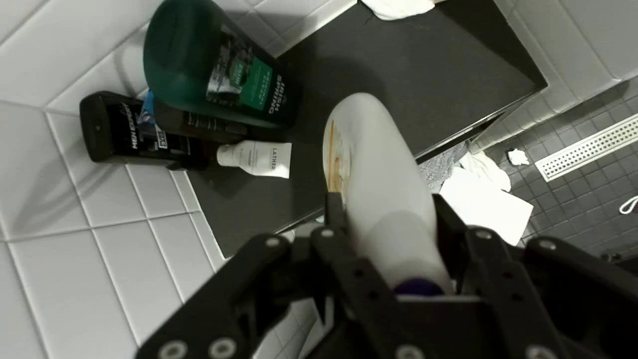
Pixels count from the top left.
How far is the floor drain located at x=593, y=147 away from the black Men Expert bottle located at x=124, y=130? -> It's about 136.8 cm.
Which of the floor drain located at x=593, y=147 and the green Irish Spring bottle located at x=189, y=59 is the camera farther from? -> The floor drain, I'd say.
what is distance of the small white Lather tube located at x=259, y=159 to the camera -> About 49.6 cm from the camera.
Tell me the depth offset from pixel x=473, y=246 to the brown container located at x=199, y=124. -> The gap is 28.3 cm.
distance from camera to the black Men Expert bottle located at x=124, y=130? -> 38.9 cm from the camera.
For the dark shelf located at x=424, y=65 and the white bottle located at x=378, y=159, which is farther from the camera? -> I'd go with the dark shelf.
checking depth order, the white sheet located at x=488, y=205 or pixel x=240, y=201 nearer the camera? -> Pixel x=240, y=201, it seems.
